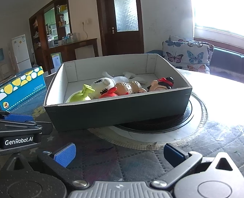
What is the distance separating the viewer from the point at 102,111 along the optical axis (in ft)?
0.749

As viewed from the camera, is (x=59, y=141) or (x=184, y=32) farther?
(x=184, y=32)

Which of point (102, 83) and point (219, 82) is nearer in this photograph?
point (102, 83)

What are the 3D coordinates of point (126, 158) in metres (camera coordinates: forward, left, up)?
(0.186, -0.006, -0.088)

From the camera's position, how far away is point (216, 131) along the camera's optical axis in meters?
0.212

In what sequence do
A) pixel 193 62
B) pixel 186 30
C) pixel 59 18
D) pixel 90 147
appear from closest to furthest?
pixel 90 147 → pixel 193 62 → pixel 186 30 → pixel 59 18

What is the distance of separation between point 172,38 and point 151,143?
5.750 feet

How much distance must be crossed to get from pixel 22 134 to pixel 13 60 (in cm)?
418.6

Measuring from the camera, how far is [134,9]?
2.091m

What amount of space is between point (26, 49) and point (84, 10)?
6.995 ft

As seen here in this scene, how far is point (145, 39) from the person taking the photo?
6.405ft

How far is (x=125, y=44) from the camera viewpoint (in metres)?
2.377

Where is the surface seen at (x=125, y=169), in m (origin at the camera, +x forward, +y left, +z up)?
(0.170, -0.005, -0.097)

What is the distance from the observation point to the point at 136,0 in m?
1.700

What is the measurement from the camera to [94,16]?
2.196 meters

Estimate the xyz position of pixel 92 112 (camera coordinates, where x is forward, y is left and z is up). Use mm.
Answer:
(226, 49, -23)

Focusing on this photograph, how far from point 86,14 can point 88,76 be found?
2.522 m

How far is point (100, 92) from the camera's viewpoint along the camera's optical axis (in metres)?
0.278

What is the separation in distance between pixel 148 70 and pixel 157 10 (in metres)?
1.796

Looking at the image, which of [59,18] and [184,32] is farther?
[59,18]

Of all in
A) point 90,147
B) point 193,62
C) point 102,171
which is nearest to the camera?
point 102,171

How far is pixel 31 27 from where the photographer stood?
123.56 inches

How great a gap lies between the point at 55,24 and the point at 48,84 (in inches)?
146.77
